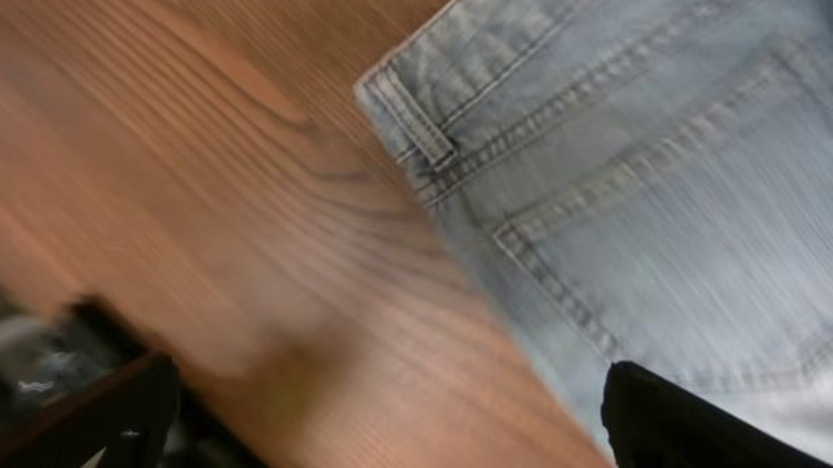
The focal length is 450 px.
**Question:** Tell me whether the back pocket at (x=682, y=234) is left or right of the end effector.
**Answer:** right

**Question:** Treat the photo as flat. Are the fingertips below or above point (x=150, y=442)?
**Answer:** above

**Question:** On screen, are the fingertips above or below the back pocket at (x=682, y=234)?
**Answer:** below

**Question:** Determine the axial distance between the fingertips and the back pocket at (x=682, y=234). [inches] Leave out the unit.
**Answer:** 4.1

